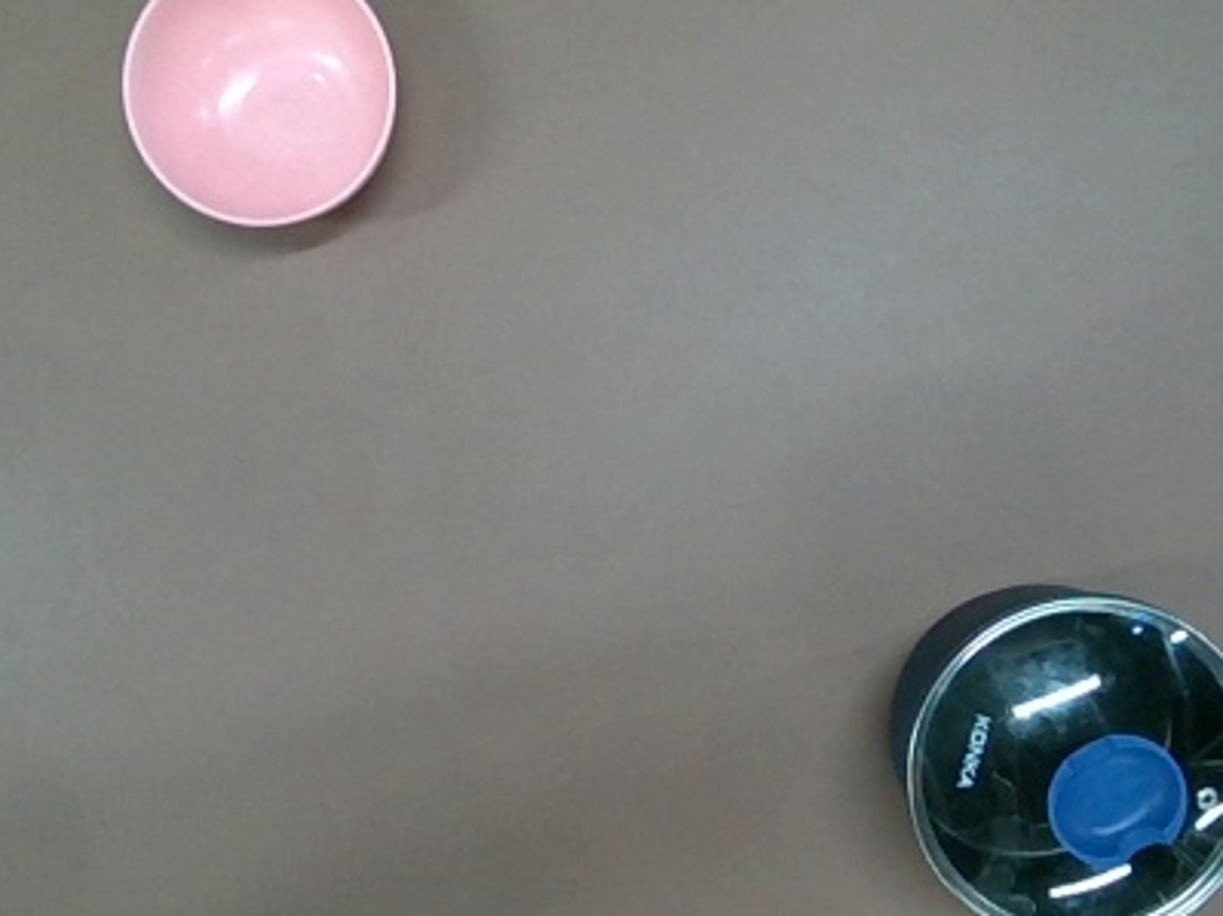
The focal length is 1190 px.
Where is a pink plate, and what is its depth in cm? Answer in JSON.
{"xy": [255, 59], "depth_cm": 62.8}
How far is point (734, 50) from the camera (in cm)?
63.0
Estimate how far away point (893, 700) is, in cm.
64.5
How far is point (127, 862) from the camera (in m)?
0.672
